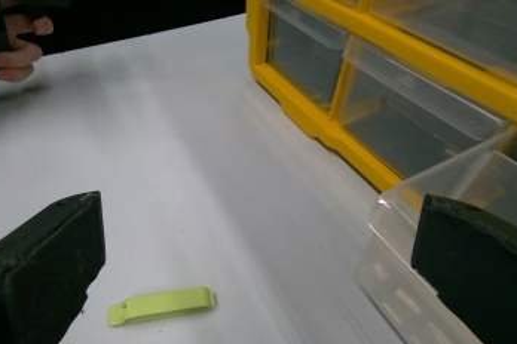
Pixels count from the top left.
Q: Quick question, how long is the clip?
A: Around 2.8 inches
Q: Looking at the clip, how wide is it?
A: Around 0.6 inches
